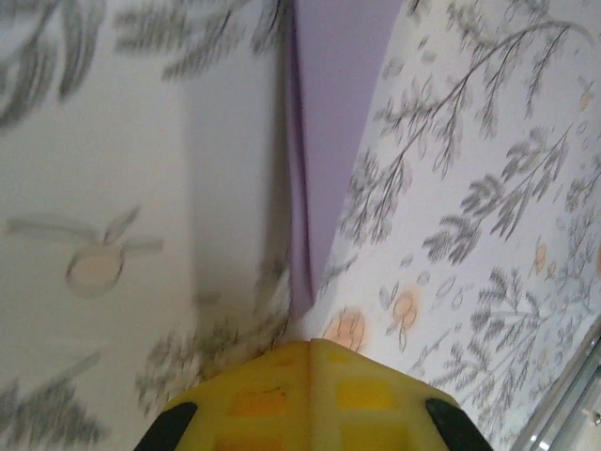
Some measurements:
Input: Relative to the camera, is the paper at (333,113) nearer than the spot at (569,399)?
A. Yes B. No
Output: A
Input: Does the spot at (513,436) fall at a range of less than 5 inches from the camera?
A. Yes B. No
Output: B
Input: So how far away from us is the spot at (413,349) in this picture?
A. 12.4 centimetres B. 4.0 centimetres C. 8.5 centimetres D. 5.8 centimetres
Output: A
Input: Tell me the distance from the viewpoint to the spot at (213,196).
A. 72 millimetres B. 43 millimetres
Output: A
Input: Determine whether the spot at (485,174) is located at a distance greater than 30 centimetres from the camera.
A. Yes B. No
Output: B
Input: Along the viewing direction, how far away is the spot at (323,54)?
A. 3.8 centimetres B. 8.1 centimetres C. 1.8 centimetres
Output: B
